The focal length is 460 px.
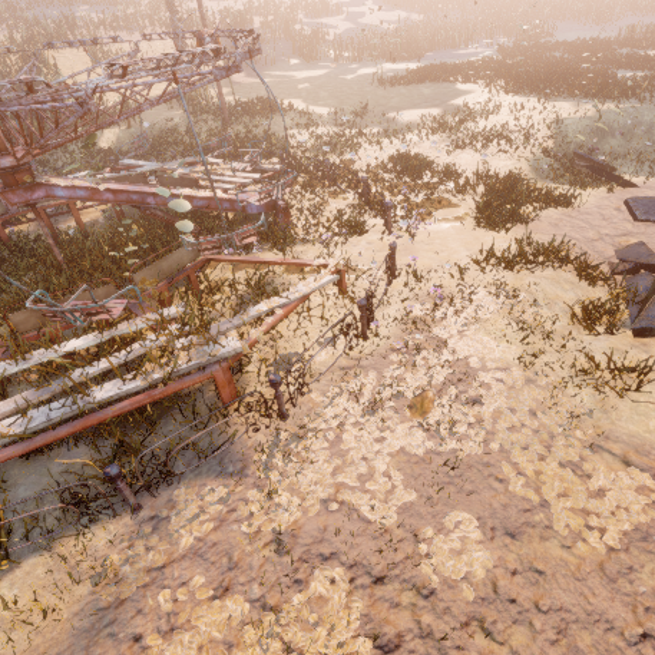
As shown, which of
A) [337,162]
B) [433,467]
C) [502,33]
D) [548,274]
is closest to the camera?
[433,467]

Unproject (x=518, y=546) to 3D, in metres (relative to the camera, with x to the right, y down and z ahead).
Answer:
(1.92, 2.21, 4.41)

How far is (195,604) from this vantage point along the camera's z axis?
436 cm

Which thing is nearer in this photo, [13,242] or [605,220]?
[605,220]

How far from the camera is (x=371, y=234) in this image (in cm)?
1062

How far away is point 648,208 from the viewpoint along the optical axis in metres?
10.7

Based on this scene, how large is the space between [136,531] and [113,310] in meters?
2.88

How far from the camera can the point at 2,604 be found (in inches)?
173

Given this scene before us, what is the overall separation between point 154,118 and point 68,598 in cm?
2138

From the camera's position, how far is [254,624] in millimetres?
4140

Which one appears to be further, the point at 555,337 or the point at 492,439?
the point at 555,337

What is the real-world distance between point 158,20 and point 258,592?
42.2 metres

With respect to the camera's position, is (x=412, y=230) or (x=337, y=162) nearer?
(x=412, y=230)

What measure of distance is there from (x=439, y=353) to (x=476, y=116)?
13222mm

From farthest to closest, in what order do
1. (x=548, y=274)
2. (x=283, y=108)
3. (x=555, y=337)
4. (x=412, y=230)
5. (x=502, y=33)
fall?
1. (x=502, y=33)
2. (x=283, y=108)
3. (x=412, y=230)
4. (x=548, y=274)
5. (x=555, y=337)

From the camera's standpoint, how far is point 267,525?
16.0 feet

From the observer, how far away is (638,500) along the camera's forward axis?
15.8 feet

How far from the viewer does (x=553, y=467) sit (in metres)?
5.18

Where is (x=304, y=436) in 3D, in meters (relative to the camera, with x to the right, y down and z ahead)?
(-0.28, 1.40, 5.88)

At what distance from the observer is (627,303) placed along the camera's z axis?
790 centimetres

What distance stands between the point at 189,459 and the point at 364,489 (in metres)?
2.25

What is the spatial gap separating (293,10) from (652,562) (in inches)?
1694

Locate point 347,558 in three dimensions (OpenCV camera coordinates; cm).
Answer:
(21, 225, 441)
